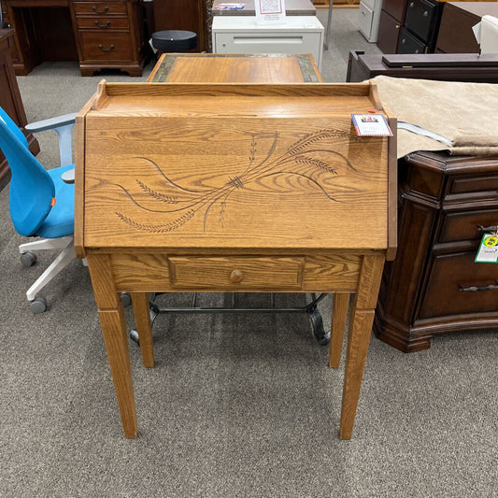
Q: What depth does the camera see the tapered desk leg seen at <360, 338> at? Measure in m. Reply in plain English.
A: I'd say 2.10 meters.
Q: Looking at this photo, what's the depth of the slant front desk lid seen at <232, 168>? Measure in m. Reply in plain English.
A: The camera is 1.91 meters from the slant front desk lid seen at <232, 168>.
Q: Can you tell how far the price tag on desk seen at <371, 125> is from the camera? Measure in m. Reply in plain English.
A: Maybe 1.86 meters.
